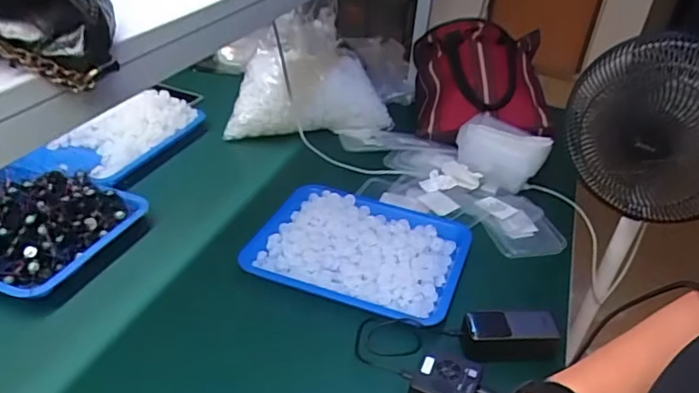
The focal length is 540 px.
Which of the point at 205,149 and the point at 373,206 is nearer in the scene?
the point at 373,206

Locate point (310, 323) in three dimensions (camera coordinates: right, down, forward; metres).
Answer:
(-0.057, 0.187, 0.792)

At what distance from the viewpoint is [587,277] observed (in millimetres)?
1095

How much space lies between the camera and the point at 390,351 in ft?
2.42

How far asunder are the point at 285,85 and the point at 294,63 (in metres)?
0.05

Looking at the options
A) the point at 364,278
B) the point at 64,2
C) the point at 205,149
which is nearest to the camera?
the point at 64,2

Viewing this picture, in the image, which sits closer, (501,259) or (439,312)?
(439,312)

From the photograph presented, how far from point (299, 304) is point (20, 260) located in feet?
1.30

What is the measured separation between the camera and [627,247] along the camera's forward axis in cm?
106.5

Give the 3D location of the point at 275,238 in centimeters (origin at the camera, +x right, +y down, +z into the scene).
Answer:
(-11.9, 6.8, 87.8)

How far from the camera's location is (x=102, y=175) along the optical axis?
0.94 meters

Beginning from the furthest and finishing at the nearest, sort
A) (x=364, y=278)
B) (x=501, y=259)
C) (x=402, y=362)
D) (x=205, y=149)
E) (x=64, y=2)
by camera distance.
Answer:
(x=205, y=149) → (x=501, y=259) → (x=364, y=278) → (x=402, y=362) → (x=64, y=2)

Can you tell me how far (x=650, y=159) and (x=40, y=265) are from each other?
90.9cm

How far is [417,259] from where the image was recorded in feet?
2.83

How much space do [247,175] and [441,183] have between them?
14.81 inches

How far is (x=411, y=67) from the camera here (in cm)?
130.1

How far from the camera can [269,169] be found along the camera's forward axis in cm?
106.9

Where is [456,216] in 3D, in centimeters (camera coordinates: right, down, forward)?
(19.6, 3.7, 97.4)

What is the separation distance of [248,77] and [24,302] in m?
0.54

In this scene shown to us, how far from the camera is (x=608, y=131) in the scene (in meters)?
0.83

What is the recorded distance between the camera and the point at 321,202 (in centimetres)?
94.0

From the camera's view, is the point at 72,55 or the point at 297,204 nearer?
the point at 72,55

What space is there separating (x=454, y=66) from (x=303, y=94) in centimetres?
35.3
